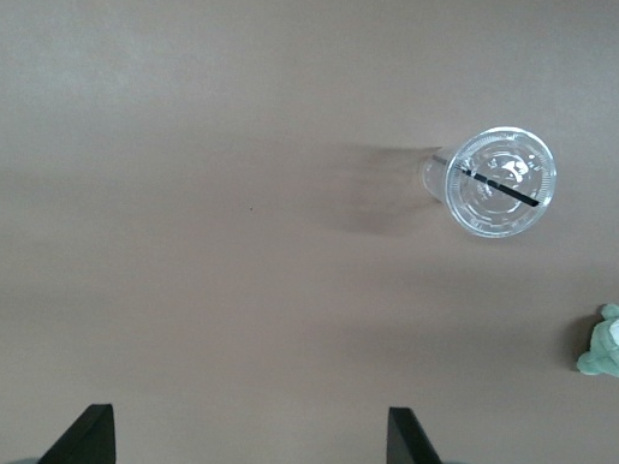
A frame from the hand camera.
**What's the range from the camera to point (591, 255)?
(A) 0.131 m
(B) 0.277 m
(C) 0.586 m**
(C) 0.586 m

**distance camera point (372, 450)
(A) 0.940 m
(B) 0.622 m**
(B) 0.622 m

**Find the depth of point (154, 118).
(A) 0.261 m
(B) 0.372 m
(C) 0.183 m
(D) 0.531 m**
(D) 0.531 m

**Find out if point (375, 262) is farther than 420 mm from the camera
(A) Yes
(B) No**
(A) Yes

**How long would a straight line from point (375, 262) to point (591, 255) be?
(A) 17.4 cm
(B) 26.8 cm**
(B) 26.8 cm

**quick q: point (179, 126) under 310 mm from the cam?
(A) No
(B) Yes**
(A) No

